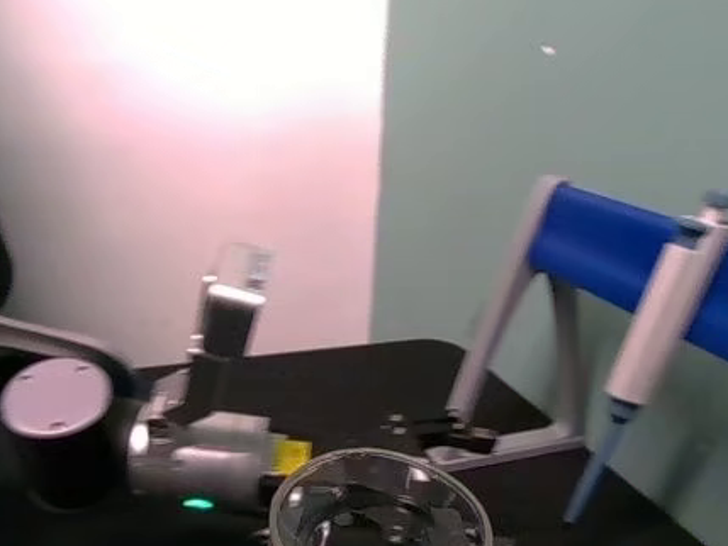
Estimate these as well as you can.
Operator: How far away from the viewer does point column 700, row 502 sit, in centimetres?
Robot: 55.1cm.
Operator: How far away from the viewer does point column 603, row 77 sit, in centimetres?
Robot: 63.5cm.
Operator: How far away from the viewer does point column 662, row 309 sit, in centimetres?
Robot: 41.2cm.
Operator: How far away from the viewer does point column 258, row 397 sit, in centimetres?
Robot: 71.9cm.
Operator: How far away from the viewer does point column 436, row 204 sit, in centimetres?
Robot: 94.5cm.
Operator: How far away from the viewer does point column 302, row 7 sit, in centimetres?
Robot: 99.2cm.
